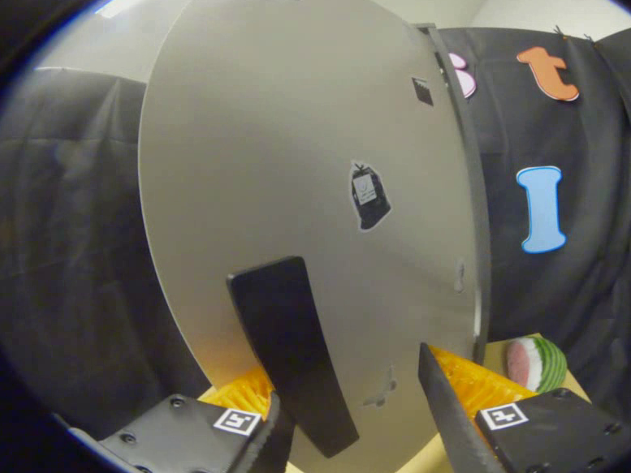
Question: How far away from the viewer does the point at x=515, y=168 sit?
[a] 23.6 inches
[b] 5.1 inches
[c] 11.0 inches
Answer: a

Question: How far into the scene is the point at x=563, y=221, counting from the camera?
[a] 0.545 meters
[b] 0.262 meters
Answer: a

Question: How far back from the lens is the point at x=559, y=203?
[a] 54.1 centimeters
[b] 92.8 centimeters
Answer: a

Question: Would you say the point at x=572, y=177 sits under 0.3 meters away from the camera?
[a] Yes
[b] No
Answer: b

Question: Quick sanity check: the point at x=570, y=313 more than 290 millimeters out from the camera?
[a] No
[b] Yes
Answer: b

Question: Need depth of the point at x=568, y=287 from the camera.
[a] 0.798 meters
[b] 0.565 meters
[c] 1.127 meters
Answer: b

